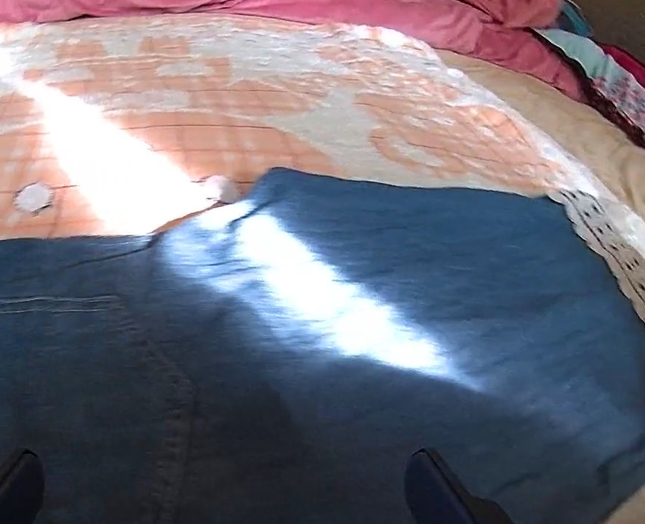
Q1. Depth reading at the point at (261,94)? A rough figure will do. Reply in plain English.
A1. Approximately 395 mm.

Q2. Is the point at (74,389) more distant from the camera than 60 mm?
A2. Yep

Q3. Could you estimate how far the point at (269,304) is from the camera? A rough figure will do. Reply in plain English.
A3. Looks like 186 mm.

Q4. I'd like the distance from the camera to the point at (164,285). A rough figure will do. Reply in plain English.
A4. Around 178 mm.

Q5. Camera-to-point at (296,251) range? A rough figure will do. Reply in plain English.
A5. Close to 213 mm.

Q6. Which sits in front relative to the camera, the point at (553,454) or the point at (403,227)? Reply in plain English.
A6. Pretty sure it's the point at (553,454).

